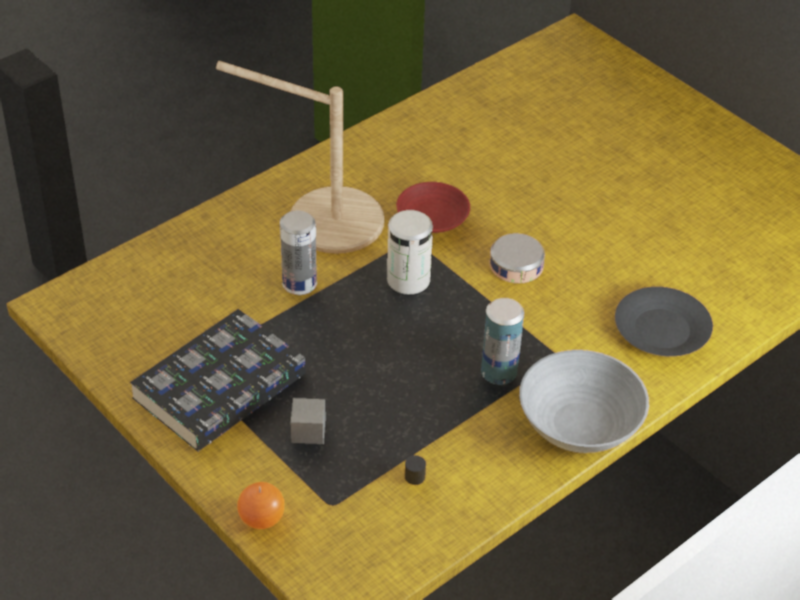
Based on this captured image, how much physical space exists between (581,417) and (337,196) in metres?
0.546

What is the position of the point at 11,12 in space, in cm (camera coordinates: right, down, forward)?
(-110.3, -81.7, 444.0)

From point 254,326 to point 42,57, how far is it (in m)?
2.232

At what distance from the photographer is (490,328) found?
7.280ft

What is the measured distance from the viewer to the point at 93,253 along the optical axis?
374.4 cm

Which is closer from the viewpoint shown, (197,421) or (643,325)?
(197,421)

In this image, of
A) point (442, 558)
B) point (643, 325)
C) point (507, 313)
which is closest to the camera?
point (442, 558)

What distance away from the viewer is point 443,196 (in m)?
2.574

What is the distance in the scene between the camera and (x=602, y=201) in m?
2.591

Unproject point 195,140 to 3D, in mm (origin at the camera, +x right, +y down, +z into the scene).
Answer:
(-530, -414, 4055)

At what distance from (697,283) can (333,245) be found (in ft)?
1.892

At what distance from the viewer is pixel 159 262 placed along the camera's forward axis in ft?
8.075

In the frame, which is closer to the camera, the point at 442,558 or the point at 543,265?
the point at 442,558

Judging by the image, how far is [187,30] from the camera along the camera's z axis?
439.9cm

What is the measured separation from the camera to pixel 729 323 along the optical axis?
239.6cm

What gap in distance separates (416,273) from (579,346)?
27.1cm

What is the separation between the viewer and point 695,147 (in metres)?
2.697

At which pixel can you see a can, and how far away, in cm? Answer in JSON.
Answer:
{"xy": [409, 252], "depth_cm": 235.5}
